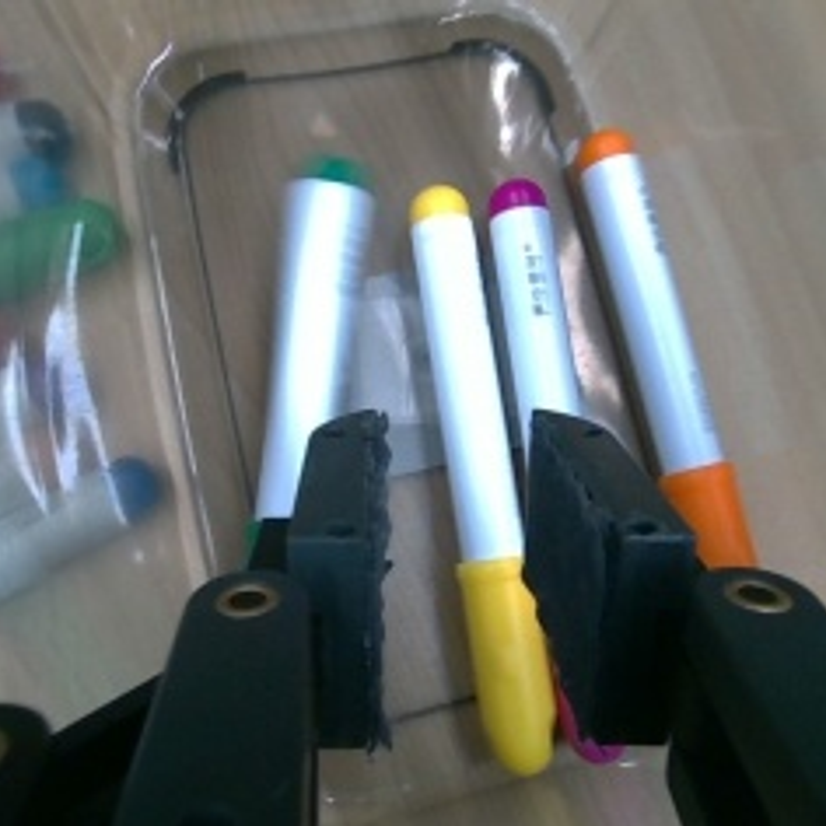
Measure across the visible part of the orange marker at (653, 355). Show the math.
Actual span ≈ 1.4 cm
Edges: (630, 362), (687, 345)
Span in the image = √((687 − 630)² + (362 − 345)²) = 59 px
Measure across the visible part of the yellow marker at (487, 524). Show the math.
Actual span ≈ 13.7 cm
Edges: (433, 187), (528, 774)
Span in the image = √((528 − 433)² + (774 − 187)²) = 595 px
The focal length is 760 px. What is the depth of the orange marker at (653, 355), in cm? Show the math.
Depth = focal length × actual span ÷ span in the image = 760 × 1.4 ÷ 59 = 18.0 cm
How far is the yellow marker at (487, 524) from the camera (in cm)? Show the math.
Depth = focal length × actual span ÷ span in the image = 760 × 13.7 ÷ 595 = 17.5 cm
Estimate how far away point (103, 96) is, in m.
0.197
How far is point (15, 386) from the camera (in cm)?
17.3
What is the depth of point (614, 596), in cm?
7.2
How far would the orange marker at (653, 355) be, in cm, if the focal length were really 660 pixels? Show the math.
Depth = focal length × actual span ÷ span in the image = 660 × 1.4 ÷ 59 = 15.7 cm
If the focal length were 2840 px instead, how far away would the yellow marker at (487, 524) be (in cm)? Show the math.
Depth = focal length × actual span ÷ span in the image = 2840 × 13.7 ÷ 595 = 65.4 cm
